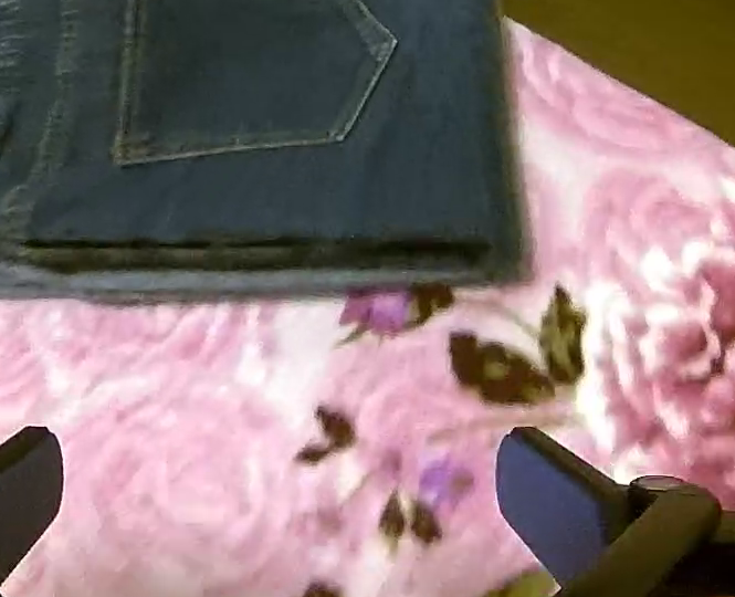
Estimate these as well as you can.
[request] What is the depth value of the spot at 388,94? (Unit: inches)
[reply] Around 15.3 inches
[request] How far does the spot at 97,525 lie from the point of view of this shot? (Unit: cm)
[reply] Around 35.4 centimeters
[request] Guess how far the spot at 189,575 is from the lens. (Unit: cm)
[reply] Around 34.0 centimeters
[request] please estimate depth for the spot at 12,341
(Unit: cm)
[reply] Around 40.6 centimeters
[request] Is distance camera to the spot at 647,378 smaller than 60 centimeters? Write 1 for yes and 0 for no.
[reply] 1
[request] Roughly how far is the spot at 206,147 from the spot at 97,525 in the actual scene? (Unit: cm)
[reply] Around 18.3 centimeters
